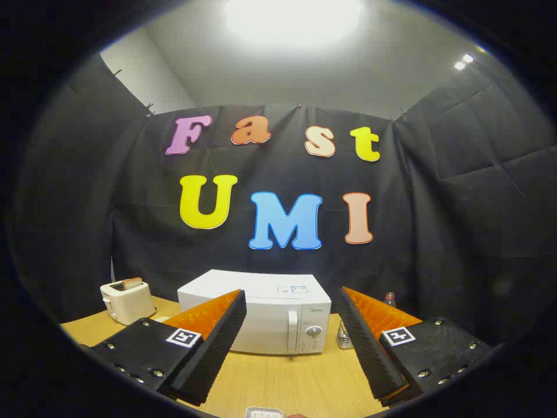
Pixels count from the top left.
Prompt: Depth check: which is nearer the camera, the surface at x=339, y=245 or the microwave at x=259, y=313?
Response: The microwave at x=259, y=313.

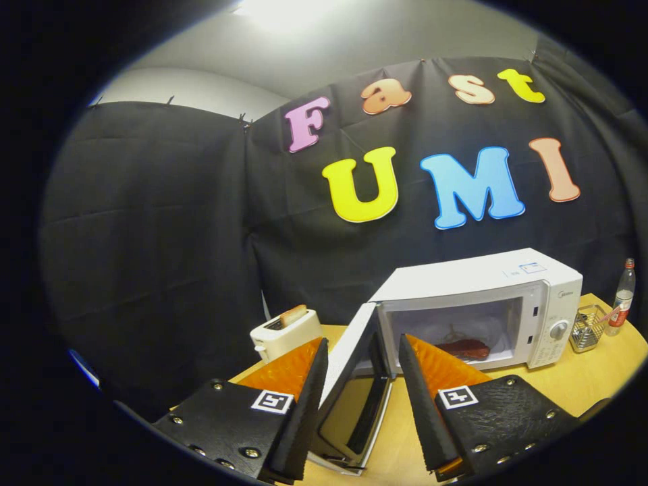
Prompt: Depth check: which is nearer the camera, the pale toaster at x=285, y=333 or the surface at x=419, y=159?
Response: The pale toaster at x=285, y=333.

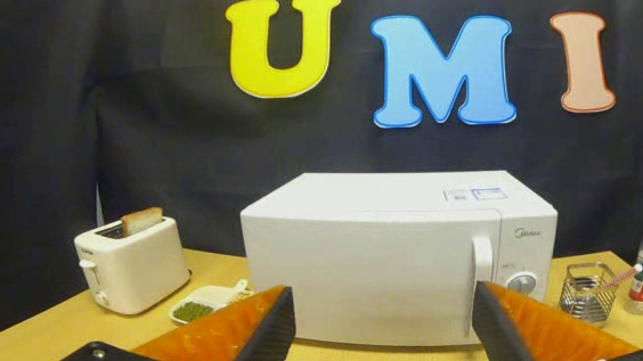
Prompt: Depth check: which is nearer the camera, the white toaster at x=131, y=263 or the control knob at x=522, y=281?
Response: The control knob.

